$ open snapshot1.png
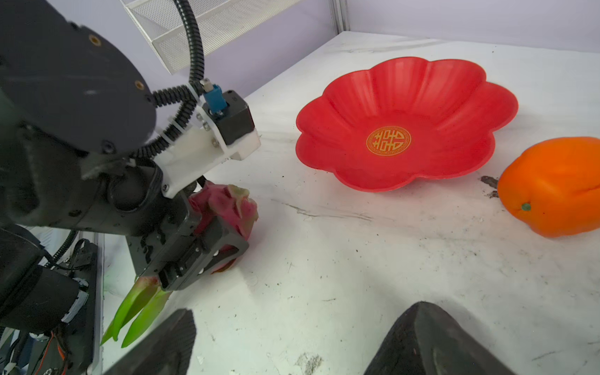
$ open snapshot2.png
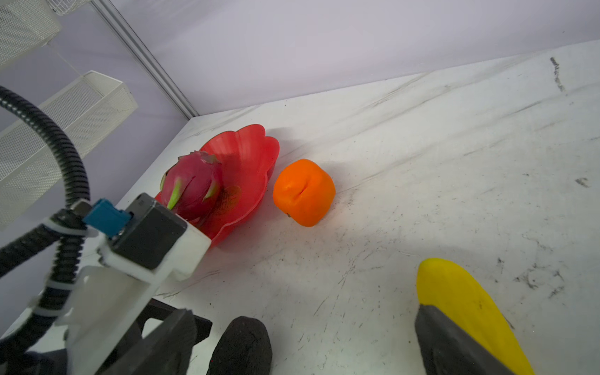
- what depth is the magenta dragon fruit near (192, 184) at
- 36.6 centimeters.
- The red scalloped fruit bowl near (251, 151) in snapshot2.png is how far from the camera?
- About 44.2 centimeters from the camera.
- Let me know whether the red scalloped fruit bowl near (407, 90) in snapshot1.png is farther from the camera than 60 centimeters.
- no
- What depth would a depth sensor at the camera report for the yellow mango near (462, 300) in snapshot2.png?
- I'd estimate 15.6 centimeters.
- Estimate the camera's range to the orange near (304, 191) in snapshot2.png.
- It's roughly 26.7 centimeters from the lens.
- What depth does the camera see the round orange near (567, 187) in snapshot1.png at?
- 16.8 centimeters.
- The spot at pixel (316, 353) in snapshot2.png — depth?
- The spot at pixel (316, 353) in snapshot2.png sits about 22.1 centimeters away.
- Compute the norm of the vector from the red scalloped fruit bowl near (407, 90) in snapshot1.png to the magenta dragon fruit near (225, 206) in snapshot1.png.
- approx 31.8 centimeters
